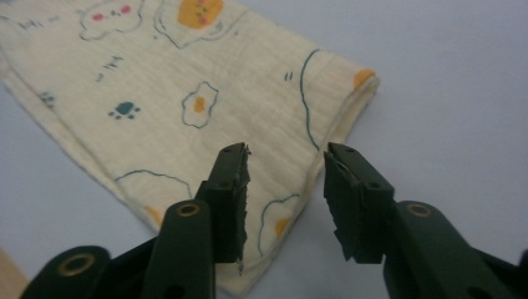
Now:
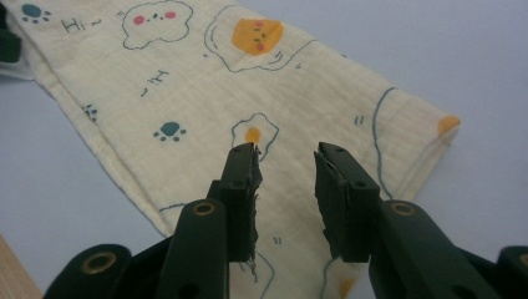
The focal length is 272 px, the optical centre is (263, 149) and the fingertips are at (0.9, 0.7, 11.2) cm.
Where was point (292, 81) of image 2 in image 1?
[230, 46]
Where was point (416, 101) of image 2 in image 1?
[336, 60]
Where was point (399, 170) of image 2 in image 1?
[324, 123]
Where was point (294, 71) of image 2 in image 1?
[232, 38]
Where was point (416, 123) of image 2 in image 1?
[336, 80]
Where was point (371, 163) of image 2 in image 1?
[301, 118]
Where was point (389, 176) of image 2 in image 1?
[316, 130]
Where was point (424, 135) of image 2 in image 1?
[342, 90]
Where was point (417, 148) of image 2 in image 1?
[338, 103]
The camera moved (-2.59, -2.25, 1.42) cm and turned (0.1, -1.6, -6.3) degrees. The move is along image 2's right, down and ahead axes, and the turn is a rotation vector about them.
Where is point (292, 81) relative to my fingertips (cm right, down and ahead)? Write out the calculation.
In image 1: (230, 46)
Lens distortion: small
Without the rotation = (230, 46) rotated by (-0.1, 1.6, 6.3) degrees = (249, 44)
Parallax in x = 249 − 292 = -43 px
Pixels from centre = 249 − 263 = -14 px
Depth = (focal length × move right − pixels from centre × move ahead) / parallax = (272 × (-2.59) − (-14) × 1.42) / (-43) = (-704.48 − (-19.88)) / (-43) = -684.6 / (-43) = 15.9 cm
Right of the camera = (x − centre x) × depth / focal length = (292 − 263) × 15.9 / 272 = 1.7 cm
Down from the camera = (y − centre y) × depth / focal length = (81 − 149) × 15.9 / 272 = -4.0 cm
Offset = (right, down, depth) − fingertips = (1.7, -4.0, 15.9) − (0.9, 0.7, 11.2) = (0.8, -4.7, 4.7) cm
Between the fingers? no
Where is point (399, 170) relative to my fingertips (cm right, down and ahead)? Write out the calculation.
In image 1: (324, 123)
Lens distortion: small
Without the rotation = (324, 123) rotated by (-0.1, 1.6, 6.3) degrees = (334, 131)
Parallax in x = 334 − 399 = -65 px
Pixels from centre = 334 − 263 = 71 px
Depth = (focal length × move right − pixels from centre × move ahead) / parallax = (272 × (-2.59) − 71 × 1.42) / (-65) = (-704.48 − 100.82) / (-65) = -805.3 / (-65) = 12.4 cm
Right of the camera = (x − centre x) × depth / focal length = (399 − 263) × 12.4 / 272 = 6.2 cm
Down from the camera = (y − centre y) × depth / focal length = (170 − 149) × 12.4 / 272 = 1.0 cm
Offset = (right, down, depth) − fingertips = (6.2, 1.0, 12.4) − (0.9, 0.7, 11.2) = (5.3, 0.3, 1.2) cm
Between the fingers? no
